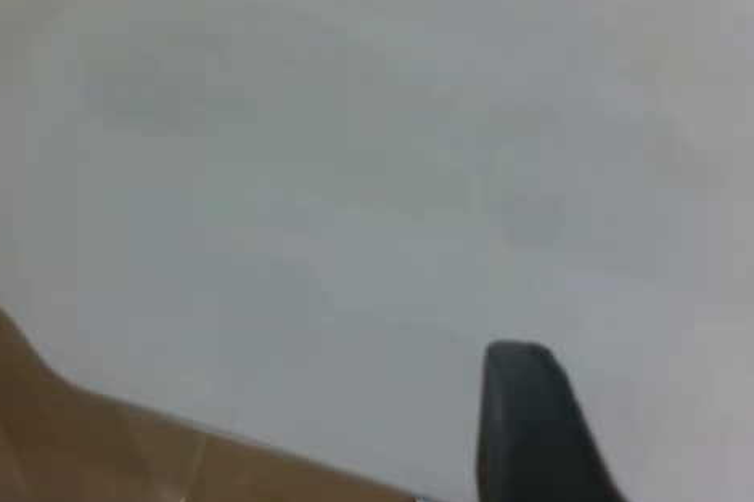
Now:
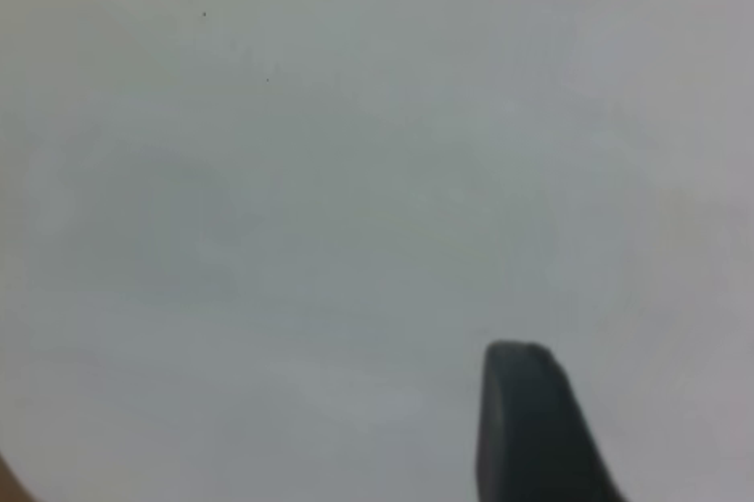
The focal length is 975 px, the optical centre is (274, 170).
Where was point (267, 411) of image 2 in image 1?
[282, 285]
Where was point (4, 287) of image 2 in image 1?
[11, 160]
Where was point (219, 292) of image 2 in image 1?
[232, 164]
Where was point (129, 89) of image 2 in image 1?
out of view
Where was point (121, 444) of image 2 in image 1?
[136, 319]
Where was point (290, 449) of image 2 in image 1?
[305, 323]
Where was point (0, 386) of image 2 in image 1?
[13, 262]
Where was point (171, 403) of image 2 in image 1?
[185, 277]
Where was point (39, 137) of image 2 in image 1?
[40, 1]
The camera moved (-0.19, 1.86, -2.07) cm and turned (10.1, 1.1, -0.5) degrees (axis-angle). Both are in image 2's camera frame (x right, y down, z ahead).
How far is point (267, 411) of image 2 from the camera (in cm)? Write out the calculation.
In image 1: (282, 285)
Lens distortion: small
Corrected for the turn = (282, 285) rotated by (-10.1, -1.1, 0.5) degrees = (261, 465)
Disparity in y = 465 - 411 = 54 px
Pixels from centre = 465 - 170 = 295 px
Depth = (focal length × move down - pixels from centre × move ahead) / disparity = (975 × 1.86 - 295 × (-2.07)) / 54 = (1813.5 - (-610.65)) / 54 = 2424.15 / 54 = 44.9 cm
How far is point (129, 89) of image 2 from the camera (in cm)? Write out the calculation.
In image 1: out of view, so can't triangulate
Depth ≈ 52.5 cm
